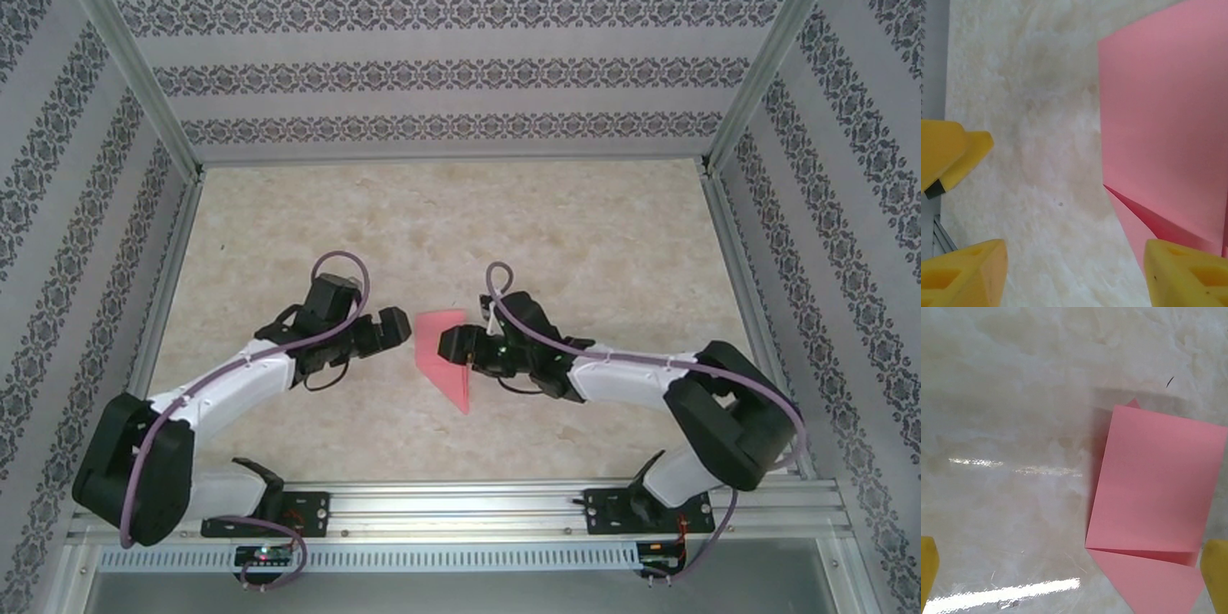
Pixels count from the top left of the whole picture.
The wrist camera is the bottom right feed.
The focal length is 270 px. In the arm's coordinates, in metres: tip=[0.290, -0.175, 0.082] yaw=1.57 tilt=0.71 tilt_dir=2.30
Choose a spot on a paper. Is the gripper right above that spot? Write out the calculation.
Paper: pixel (1155, 485)
Going straight down, the gripper lands at: (1004, 512)
Error right in the picture ≈ 0.095 m
Error up in the picture ≈ 0.013 m
Picture right, in the arm's axes = (cos(yaw), sin(yaw)) = (cos(1.57), sin(1.57)) = (0.001, 1.000)
Picture up, in the arm's axes = (-sin(yaw), cos(yaw)) = (-1.000, 0.001)
Move = error right · picture right + error up · picture up = 0.095 · (0.001, 1.000) + 0.013 · (-1.000, 0.001) = (-0.013, 0.095) m
Target = tip + move = (0.290, -0.175) + (-0.013, 0.095) = (0.277, -0.080) m
Distance to move = √((-0.013)² + 0.095²) = 0.096 m
Lined up (within 0.02 m)? 0.096 ≥ 0.02, so no
